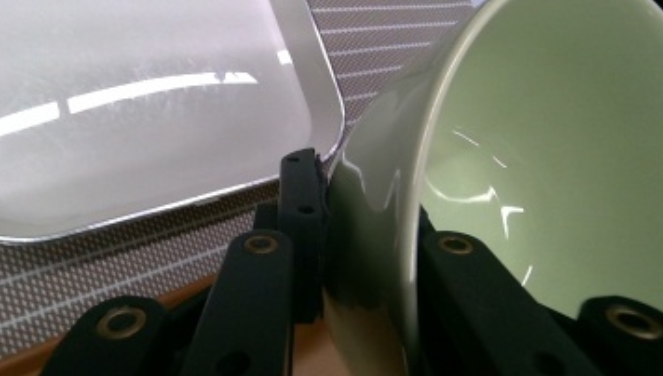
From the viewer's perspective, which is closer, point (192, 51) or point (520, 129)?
point (520, 129)

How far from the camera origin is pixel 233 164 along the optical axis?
0.167m

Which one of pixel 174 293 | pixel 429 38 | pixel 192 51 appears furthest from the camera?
pixel 429 38

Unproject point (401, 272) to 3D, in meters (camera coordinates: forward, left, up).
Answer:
(0.068, -0.011, -0.014)

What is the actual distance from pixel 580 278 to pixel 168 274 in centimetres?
13.4

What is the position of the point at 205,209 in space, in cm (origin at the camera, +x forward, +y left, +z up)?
(15.7, 5.0, -0.8)

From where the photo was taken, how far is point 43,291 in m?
0.123

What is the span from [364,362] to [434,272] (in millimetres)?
26

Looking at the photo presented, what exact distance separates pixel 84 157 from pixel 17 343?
0.062 metres

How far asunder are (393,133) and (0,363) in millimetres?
122

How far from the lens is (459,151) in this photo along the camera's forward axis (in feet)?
0.457

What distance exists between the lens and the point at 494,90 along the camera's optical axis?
119mm

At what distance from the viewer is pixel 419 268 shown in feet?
0.238

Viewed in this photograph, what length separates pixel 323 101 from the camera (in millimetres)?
197

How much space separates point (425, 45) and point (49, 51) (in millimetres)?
200

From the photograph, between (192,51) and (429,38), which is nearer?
(192,51)

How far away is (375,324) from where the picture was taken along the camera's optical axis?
74 mm

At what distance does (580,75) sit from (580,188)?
3.5cm

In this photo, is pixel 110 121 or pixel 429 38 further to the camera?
pixel 429 38

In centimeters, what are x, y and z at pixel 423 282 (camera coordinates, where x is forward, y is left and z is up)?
(7.0, -1.6, -1.6)

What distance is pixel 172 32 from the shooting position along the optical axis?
166 millimetres

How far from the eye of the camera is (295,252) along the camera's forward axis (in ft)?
0.257

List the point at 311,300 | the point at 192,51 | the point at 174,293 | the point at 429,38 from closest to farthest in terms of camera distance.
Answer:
the point at 311,300 → the point at 174,293 → the point at 192,51 → the point at 429,38
